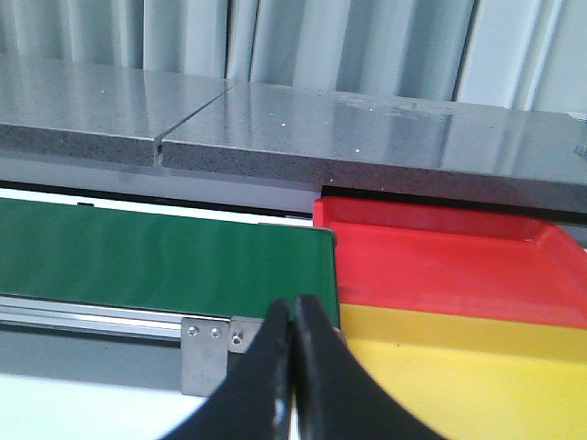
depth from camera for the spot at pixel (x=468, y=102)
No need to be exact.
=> 46 inches
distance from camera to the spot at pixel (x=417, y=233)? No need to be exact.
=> 24 inches
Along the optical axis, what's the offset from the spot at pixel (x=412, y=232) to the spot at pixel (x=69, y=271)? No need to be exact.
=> -11 inches
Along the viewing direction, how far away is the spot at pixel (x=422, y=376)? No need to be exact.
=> 14 inches
